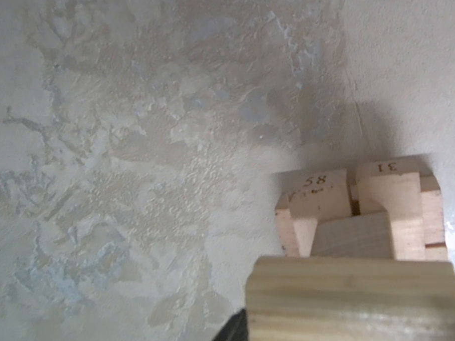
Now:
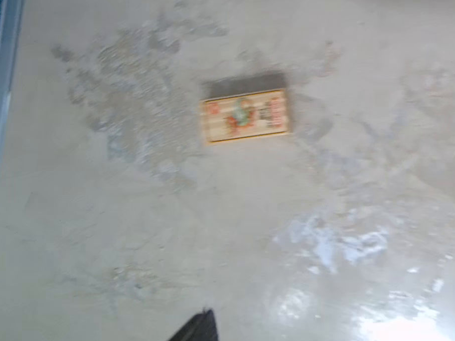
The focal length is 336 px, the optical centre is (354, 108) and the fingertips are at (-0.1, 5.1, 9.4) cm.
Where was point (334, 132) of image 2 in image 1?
out of view
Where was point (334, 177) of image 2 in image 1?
[27, 201]
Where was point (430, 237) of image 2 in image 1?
[172, 222]
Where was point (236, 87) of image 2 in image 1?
out of view
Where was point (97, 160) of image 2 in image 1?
out of view
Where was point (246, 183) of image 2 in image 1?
out of view
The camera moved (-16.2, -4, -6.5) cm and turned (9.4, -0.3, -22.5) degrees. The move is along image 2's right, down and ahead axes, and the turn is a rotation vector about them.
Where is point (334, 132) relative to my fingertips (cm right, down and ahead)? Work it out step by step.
Match in image 1: out of view, so can't triangulate
Estimated depth ≈ 23.1 cm
Right of the camera = (x - centre x) * depth / focal length = (334 - 354) * 23.1 / 336 = -1.4 cm
Down from the camera = (y - centre y) * depth / focal length = (132 - 108) * 23.1 / 336 = 1.7 cm
Offset = (right, down, depth) - fingertips = (-1.4, 1.7, 23.1) - (-0.1, 5.1, 9.4) = (-1.3, -3.4, 13.7) cm
Would the fingertips close on that exact spot? no
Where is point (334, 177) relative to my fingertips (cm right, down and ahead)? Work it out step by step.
Match in image 1: (27, 201)
Lens distortion: small
With the camera's turn undone = (27, 201) rotated by (-9.4, 0.3, 22.5) degrees = (0, 122)
Disparity in x = 0 - 334 = -334 px
Pixels from centre = 0 - 354 = -354 px
Depth = (focal length * move right - pixels from centre * move ahead) / disparity = (336 * (-16.2) - (-354) * (-6.5)) / (-334) = (-5443.2 - 2301) / (-334) = -7744.2 / (-334) = 23.2 cm
Right of the camera ≈ -1.4 cm
Down from the camera ≈ 4.5 cm
Offset = (right, down, depth) - fingertips = (-1.4, 4.5, 23.2) - (-0.1, 5.1, 9.4) = (-1.3, -0.6, 13.8) cm
Would the fingertips close on that exact spot? no
